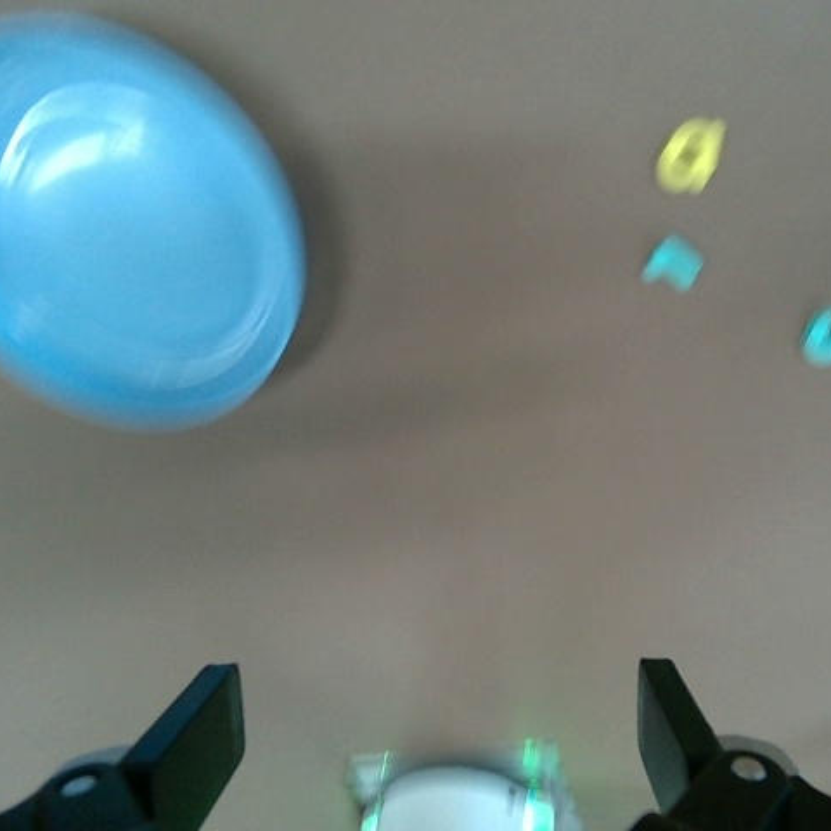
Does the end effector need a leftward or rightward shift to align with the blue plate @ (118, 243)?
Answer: left
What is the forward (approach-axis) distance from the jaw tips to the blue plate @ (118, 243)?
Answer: roughly 20.3 centimetres
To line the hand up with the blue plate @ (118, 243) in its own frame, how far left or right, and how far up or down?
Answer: left by 18.6 centimetres; up by 14.1 centimetres
